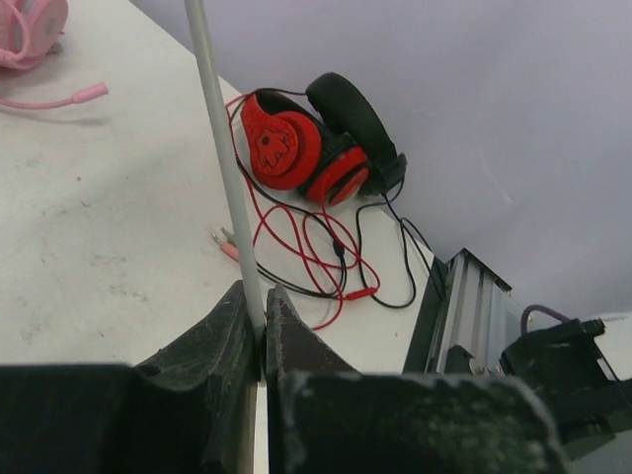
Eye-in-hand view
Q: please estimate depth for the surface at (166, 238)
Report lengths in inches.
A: ~14.2 inches
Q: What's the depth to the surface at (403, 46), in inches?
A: ~22.4 inches
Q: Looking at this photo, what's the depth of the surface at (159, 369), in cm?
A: ~7.1 centimetres
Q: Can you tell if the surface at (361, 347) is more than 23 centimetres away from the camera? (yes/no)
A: yes
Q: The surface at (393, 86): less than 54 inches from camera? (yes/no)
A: yes
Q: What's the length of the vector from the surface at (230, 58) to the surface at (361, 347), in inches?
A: ~18.9 inches
